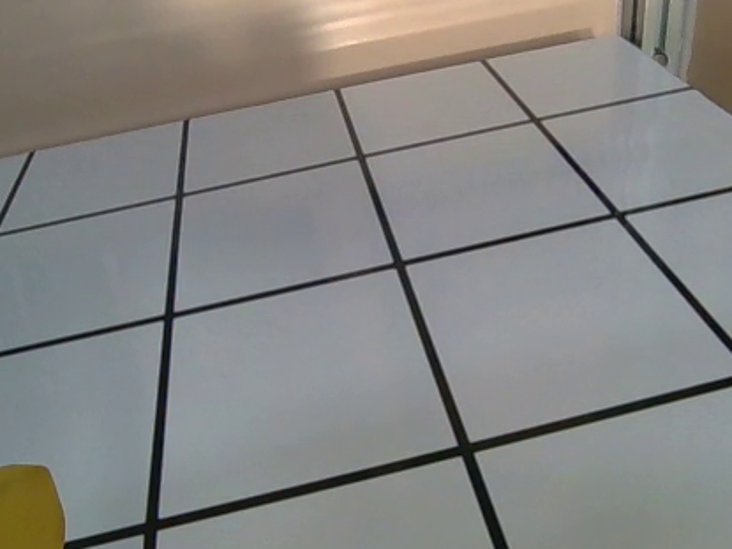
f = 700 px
* **the spot at pixel [634, 29] distance from viewpoint:** 0.49 m
* **the spot at pixel [274, 122] depth from viewpoint:** 0.43 m
* **nearer item, the spot at pixel [200, 179] vs the spot at pixel [480, 443]:** the spot at pixel [480, 443]
* **farthest of the spot at pixel [254, 150] and the spot at pixel [175, 473]:** the spot at pixel [254, 150]
* **camera-to-spot at pixel [120, 518] distance:** 0.22 m
